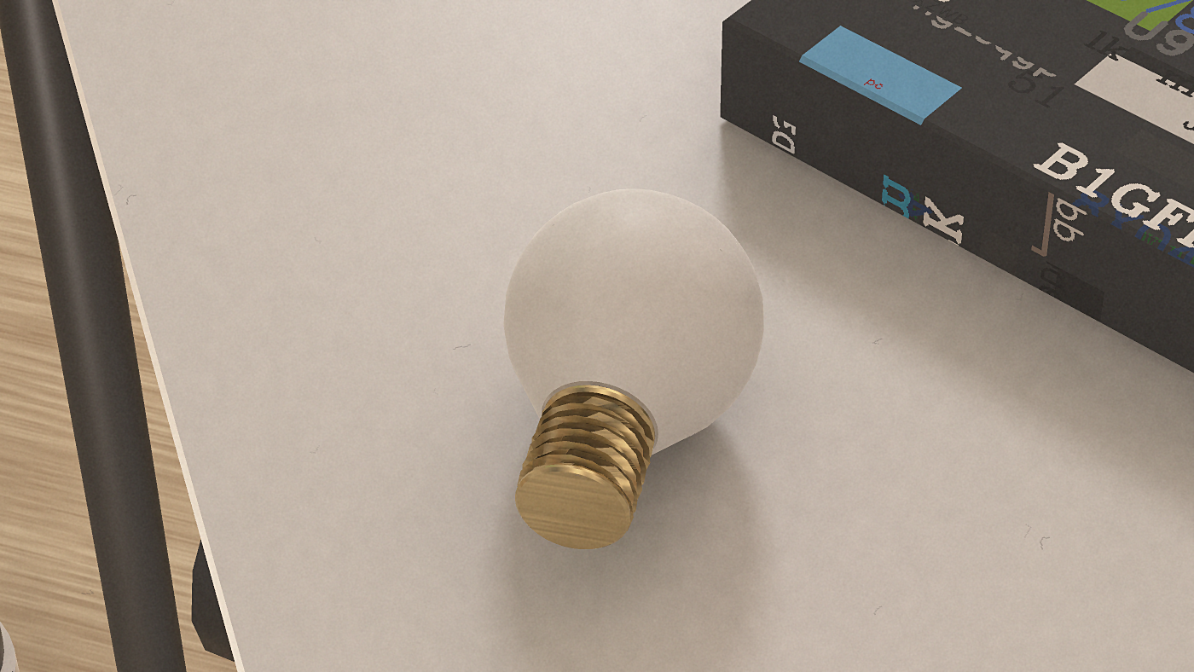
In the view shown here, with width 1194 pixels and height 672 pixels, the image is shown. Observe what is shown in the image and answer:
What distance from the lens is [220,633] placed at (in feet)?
3.618

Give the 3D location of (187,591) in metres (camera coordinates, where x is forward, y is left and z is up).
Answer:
(1.271, 0.168, -0.105)

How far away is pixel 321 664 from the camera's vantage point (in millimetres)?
433

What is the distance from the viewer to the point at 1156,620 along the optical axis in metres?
0.437

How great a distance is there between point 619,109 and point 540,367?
90 mm

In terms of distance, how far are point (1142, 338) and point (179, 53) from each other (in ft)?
0.562

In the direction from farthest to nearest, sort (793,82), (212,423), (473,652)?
(793,82) → (212,423) → (473,652)

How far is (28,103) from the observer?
62.1cm

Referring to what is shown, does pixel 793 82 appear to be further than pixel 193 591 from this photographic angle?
No

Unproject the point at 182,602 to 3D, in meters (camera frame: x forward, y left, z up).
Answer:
(1.267, 0.169, -0.109)

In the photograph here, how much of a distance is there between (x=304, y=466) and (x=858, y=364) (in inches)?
3.38

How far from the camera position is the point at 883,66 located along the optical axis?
0.492 m

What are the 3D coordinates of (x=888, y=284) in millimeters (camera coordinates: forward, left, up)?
(487, -46, 8)

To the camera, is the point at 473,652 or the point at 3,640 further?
the point at 3,640

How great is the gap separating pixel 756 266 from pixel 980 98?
44mm

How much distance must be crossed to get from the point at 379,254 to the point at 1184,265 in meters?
0.126

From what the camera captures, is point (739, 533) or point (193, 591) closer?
point (739, 533)

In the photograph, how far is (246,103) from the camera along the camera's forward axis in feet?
1.708

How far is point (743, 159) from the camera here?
1.670ft

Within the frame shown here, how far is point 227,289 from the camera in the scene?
0.488 metres

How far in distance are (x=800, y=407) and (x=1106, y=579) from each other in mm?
55

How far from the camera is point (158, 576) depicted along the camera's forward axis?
723mm

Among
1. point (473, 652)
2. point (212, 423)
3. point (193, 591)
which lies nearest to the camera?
point (473, 652)
